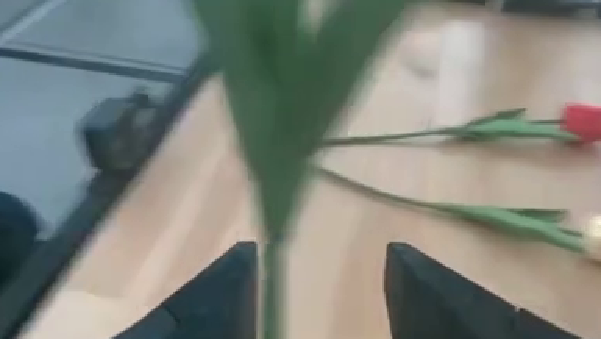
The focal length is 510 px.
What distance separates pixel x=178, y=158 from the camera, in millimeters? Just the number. 440
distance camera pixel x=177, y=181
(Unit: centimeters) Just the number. 41.9
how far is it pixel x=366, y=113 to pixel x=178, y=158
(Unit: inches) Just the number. 7.2
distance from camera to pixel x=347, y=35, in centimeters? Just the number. 10.8
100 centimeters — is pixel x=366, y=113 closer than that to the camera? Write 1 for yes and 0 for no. 1
